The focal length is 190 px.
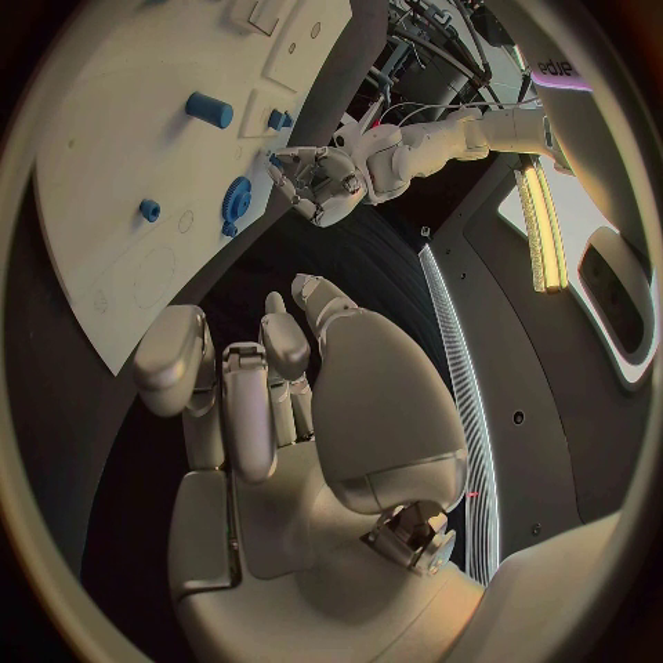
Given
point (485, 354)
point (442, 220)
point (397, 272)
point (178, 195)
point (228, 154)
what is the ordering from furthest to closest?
point (442, 220) > point (397, 272) > point (485, 354) > point (228, 154) > point (178, 195)

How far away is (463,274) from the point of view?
1910mm

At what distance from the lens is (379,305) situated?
4.426 feet

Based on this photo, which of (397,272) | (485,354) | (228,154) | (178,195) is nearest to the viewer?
(178,195)

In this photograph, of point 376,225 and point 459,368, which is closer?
point 459,368

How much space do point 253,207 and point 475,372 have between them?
194.7 cm

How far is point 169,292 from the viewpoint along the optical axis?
19.1 centimetres

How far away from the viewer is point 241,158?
0.20 meters

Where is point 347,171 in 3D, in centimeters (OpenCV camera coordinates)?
(3.1, -18.4, 23.0)

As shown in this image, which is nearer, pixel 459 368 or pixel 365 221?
pixel 459 368

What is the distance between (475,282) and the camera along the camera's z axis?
1.71 meters

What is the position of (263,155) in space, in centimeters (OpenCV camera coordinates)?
(-10.4, -23.3, 24.5)

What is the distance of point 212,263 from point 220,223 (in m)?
0.08

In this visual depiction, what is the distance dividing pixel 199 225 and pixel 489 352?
2040mm

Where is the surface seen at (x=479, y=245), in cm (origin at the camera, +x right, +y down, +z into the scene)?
(196.2, -87.0, 177.9)

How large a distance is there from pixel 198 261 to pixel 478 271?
2.52 meters

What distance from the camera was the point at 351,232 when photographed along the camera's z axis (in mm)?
1662

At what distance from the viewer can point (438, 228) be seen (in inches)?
103.62

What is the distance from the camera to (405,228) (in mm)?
2698

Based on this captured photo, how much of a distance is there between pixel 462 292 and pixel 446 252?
73.2cm

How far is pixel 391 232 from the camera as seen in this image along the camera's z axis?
2.51 meters

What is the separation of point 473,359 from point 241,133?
2053mm

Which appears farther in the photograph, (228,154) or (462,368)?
(462,368)
